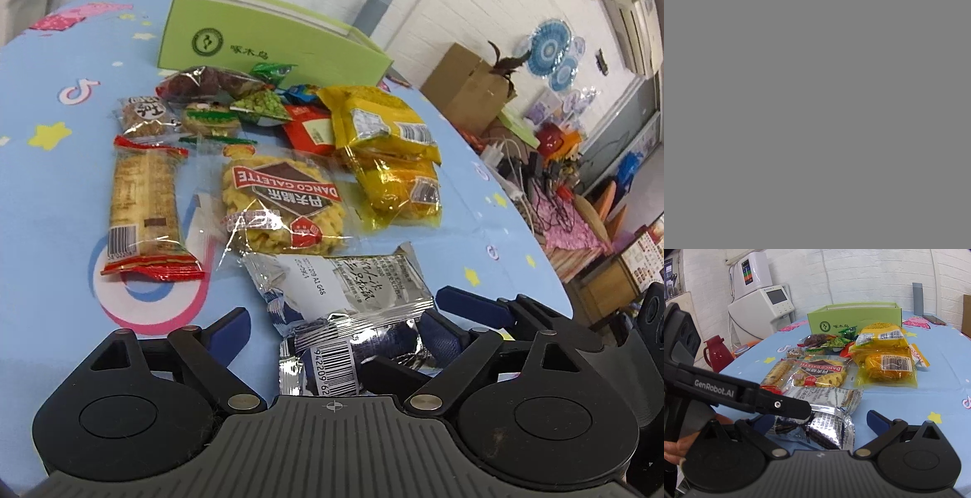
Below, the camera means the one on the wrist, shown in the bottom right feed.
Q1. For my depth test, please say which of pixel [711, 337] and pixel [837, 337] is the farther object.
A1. pixel [711, 337]

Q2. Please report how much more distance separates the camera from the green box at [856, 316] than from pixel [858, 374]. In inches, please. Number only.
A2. 5.3

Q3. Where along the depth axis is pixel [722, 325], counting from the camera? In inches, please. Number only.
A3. 35.1

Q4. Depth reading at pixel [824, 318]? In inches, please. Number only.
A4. 16.0

